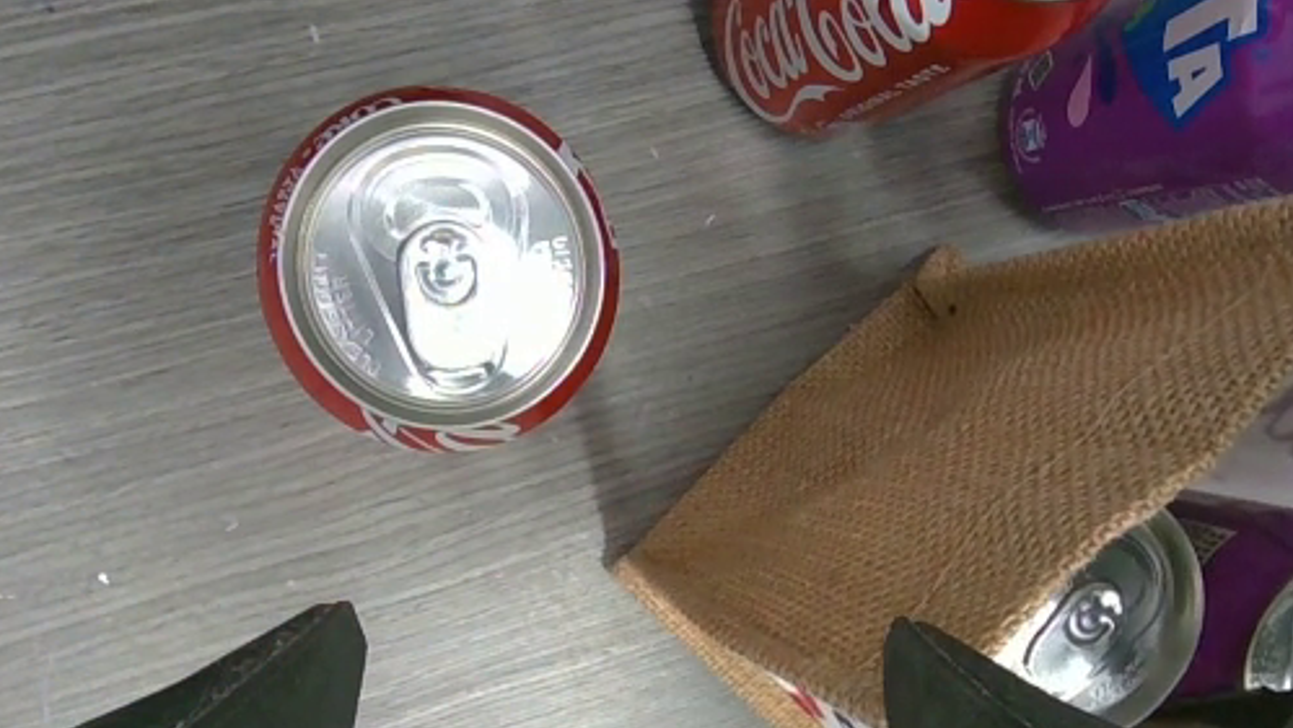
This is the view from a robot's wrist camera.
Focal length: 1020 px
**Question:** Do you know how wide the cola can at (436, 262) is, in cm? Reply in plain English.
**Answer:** The cola can at (436, 262) is approximately 6.0cm in width.

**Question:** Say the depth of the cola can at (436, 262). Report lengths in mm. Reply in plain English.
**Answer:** The distance from the camera to the cola can at (436, 262) is 169mm.

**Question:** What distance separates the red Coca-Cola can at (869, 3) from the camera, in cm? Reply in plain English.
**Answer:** Along the camera's viewing axis, the red Coca-Cola can at (869, 3) is 19.7cm out.

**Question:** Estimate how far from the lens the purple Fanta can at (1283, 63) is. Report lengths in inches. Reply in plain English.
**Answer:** In camera coordinates, the purple Fanta can at (1283, 63) has a depth of 8.0in.

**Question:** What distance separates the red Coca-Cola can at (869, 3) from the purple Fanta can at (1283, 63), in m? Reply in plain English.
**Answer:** The purple Fanta can at (1283, 63) lies at a distance from the red Coca-Cola can at (869, 3) of about 0.087m.

